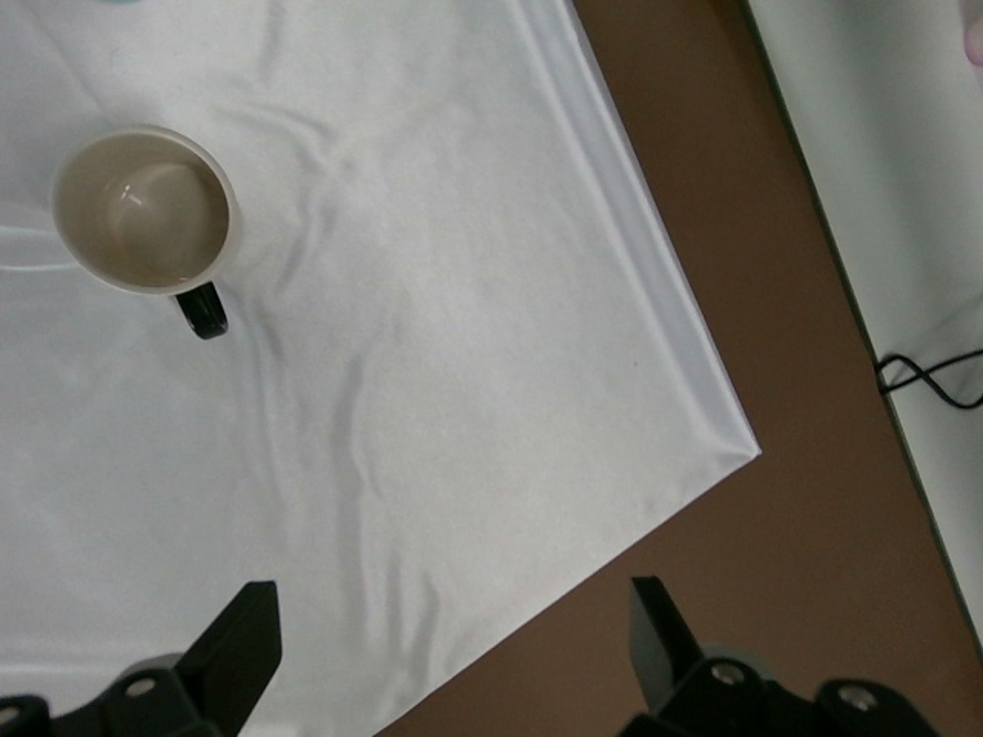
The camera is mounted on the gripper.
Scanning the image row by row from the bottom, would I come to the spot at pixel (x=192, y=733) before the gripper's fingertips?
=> Yes.
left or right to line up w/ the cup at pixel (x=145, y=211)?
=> Left, that's it.
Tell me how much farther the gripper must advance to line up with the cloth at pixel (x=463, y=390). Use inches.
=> Around 13.1 inches to go.
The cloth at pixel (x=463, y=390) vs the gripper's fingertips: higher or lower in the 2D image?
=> The cloth at pixel (x=463, y=390) is higher in the 2D image.
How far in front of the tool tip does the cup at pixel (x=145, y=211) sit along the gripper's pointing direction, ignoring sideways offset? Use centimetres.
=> Around 26.3 centimetres forward.
